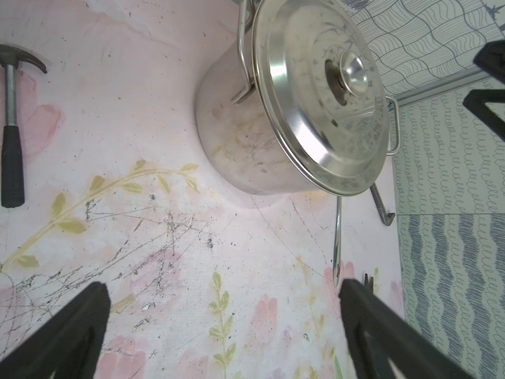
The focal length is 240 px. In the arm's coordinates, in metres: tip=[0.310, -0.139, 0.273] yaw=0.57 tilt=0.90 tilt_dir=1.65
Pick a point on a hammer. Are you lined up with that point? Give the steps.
Hammer: at (11, 134)
Where the gripper would land if lowered straight down: (120, 253)
Error right in the image ≈ -0.126 m
Error up in the image ≈ 0.119 m
Image right, in the arm's axes = (cos(yaw), sin(yaw)) = (cos(0.57), sin(0.57)) = (0.842, 0.540)
Image up, in the arm's axes = (-sin(yaw), cos(yaw)) = (-0.540, 0.842)
Move = error right × image right + error up × image up = -0.126 × (0.842, 0.540) + 0.119 × (-0.540, 0.842) = (-0.170, 0.032) m
Goal = tip + move = (0.310, -0.139) + (-0.170, 0.032) = (0.140, -0.107) m
Length of the move = √((-0.170)² + 0.032²) = 0.173 m
Lined up (within 0.02 m)? 0.173 ≥ 0.02, so no
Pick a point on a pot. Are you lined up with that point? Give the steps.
Pot: at (238, 141)
Where the gripper would land if lowered straight down: (120, 253)
Error right in the image ≈ 0.112 m
Error up in the image ≈ 0.129 m
Image right, in the arm's axes = (cos(yaw), sin(yaw)) = (cos(0.57), sin(0.57)) = (0.842, 0.540)
Image up, in the arm's axes = (-sin(yaw), cos(yaw)) = (-0.540, 0.842)
Move = error right × image right + error up × image up = 0.112 × (0.842, 0.540) + 0.129 × (-0.540, 0.842) = (0.025, 0.169) m
Goal = tip + move = (0.310, -0.139) + (0.025, 0.169) = (0.335, 0.030) m
Length of the move = √(0.025² + 0.169²) = 0.171 m
Lined up (within 0.02 m)? 0.171 ≥ 0.02, so no
